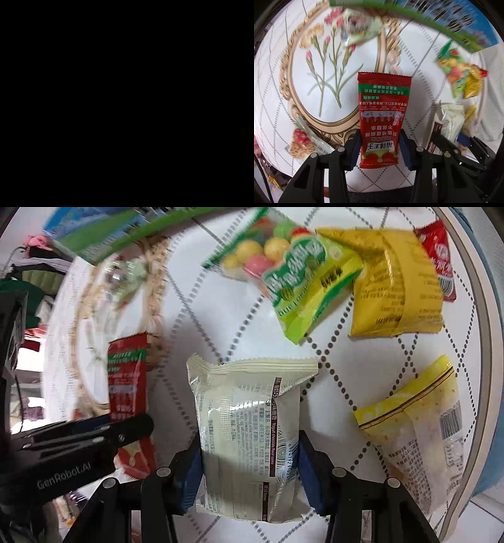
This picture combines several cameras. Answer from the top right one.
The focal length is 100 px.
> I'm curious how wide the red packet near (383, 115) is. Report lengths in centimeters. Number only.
4.8
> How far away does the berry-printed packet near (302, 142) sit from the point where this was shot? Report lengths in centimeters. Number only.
11.2
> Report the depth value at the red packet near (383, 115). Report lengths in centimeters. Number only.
10.1
